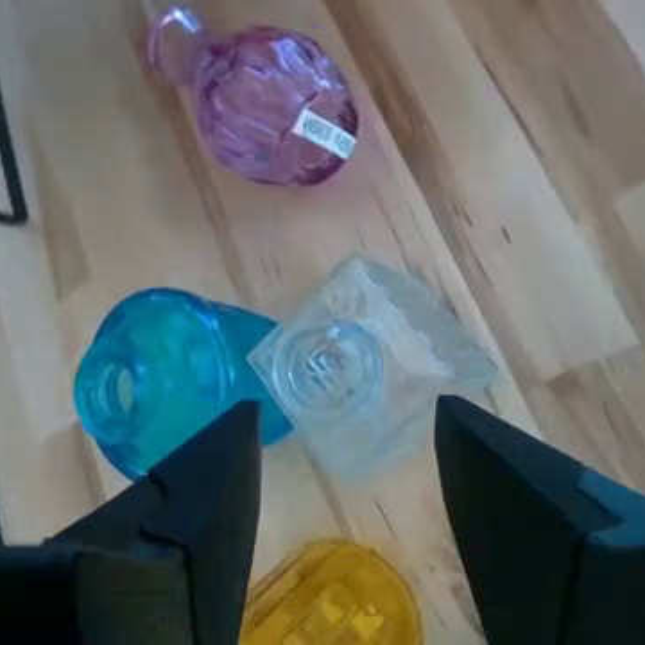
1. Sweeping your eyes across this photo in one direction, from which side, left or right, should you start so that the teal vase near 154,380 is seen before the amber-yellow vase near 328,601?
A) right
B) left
B) left
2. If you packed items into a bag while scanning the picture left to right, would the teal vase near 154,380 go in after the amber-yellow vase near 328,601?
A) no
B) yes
A) no
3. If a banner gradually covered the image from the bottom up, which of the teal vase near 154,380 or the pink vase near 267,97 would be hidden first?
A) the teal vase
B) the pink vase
A) the teal vase
